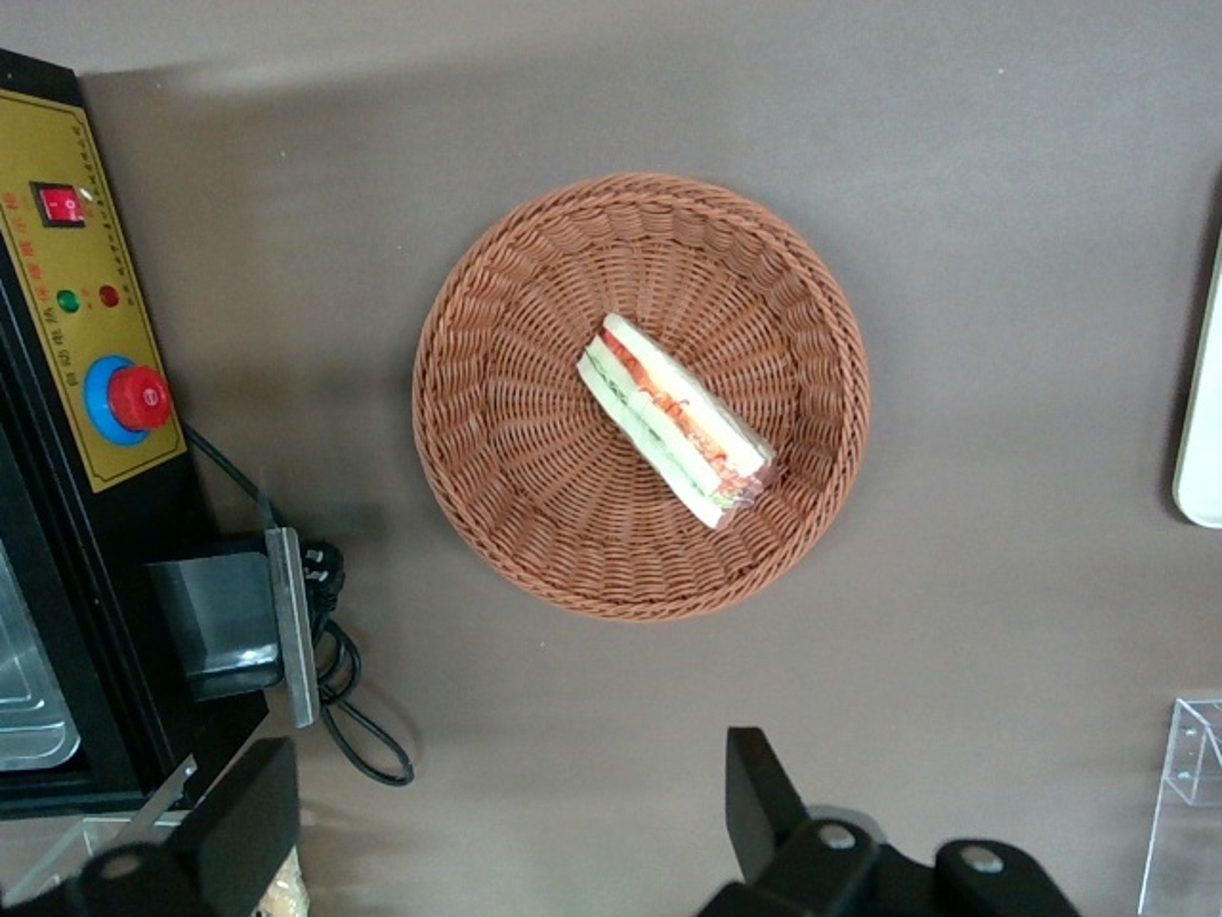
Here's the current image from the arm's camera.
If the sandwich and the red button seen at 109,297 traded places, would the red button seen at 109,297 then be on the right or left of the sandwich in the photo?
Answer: right
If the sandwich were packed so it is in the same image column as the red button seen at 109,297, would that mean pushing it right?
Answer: no
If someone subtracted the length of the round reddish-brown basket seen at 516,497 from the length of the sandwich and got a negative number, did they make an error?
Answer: no
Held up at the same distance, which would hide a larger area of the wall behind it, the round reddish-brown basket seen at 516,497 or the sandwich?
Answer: the round reddish-brown basket
